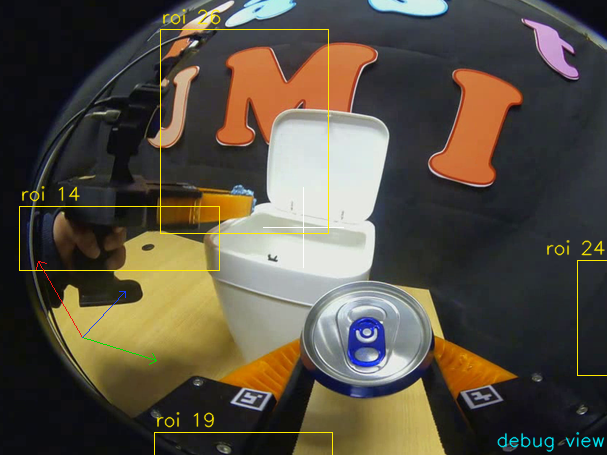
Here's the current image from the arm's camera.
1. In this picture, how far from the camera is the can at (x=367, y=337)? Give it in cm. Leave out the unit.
9.0
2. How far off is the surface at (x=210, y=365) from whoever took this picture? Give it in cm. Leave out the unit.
34.3
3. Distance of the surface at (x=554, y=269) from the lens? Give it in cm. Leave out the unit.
30.3
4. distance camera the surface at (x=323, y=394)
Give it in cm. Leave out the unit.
30.9
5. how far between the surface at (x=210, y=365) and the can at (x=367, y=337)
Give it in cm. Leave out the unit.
40.9
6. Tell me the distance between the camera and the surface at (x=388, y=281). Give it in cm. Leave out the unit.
62.6
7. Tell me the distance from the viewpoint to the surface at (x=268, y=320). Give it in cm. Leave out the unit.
26.2
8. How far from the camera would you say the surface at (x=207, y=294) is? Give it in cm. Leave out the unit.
54.6
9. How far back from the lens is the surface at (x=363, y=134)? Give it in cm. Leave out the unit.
31.2
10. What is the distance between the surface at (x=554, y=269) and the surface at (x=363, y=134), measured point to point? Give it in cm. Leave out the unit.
58.6
